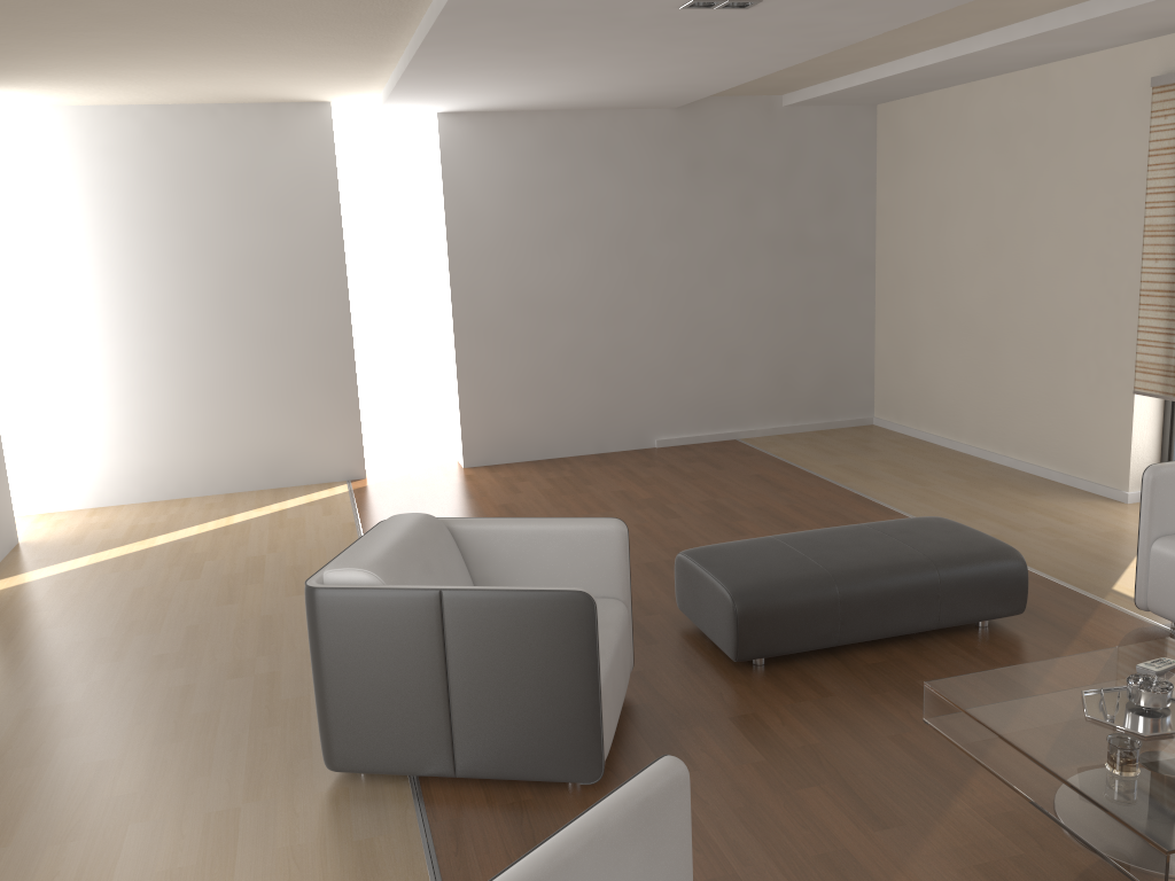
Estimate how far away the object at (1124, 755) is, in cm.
251.1
